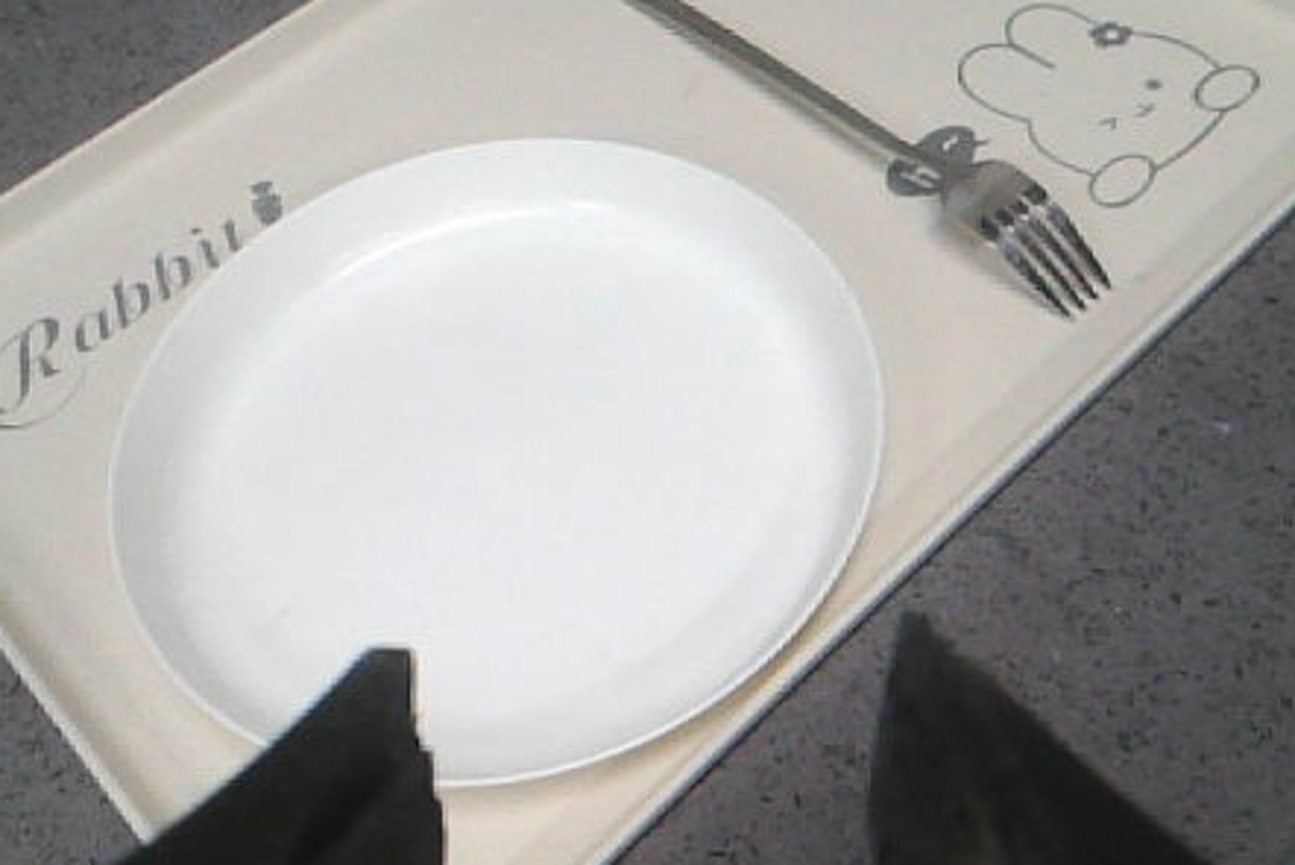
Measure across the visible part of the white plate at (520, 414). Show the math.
Real size ≈ 18.1 cm
Edge pixels: (148, 369), (851, 542)
Size in the image = √((851 - 148)² + (542 - 369)²) = 724 px
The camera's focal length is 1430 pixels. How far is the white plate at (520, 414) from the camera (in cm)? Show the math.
Depth = focal length × real size / size in the image = 1430 × 18.1 / 724 = 35.8 cm
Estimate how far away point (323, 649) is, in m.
0.331
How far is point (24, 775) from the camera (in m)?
0.325
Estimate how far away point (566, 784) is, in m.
0.308
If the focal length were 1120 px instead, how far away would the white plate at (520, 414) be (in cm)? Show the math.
Depth = focal length × real size / size in the image = 1120 × 18.1 / 724 = 28.0 cm
